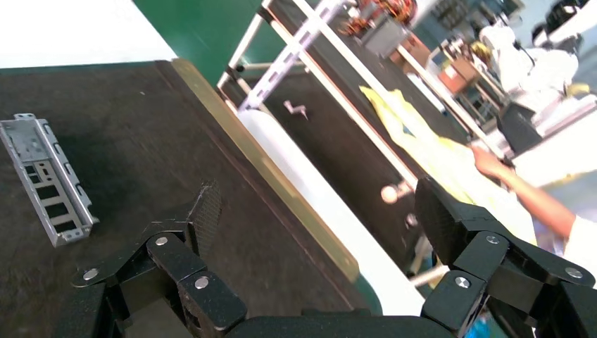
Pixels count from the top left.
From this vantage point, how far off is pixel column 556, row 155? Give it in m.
about 1.64 m

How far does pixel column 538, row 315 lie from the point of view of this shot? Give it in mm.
about 96 mm

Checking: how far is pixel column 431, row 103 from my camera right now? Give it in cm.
about 145 cm

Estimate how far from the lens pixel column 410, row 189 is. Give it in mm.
about 1498 mm

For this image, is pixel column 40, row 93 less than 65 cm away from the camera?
yes

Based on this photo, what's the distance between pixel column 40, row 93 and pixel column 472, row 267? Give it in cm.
about 42 cm

